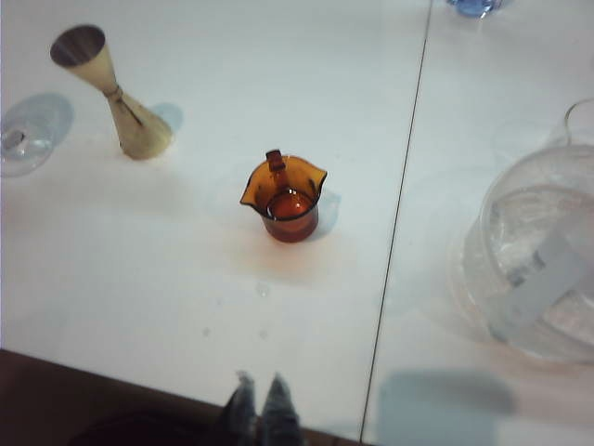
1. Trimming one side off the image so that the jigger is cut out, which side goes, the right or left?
left
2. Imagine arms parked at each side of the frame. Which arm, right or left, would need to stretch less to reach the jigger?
left
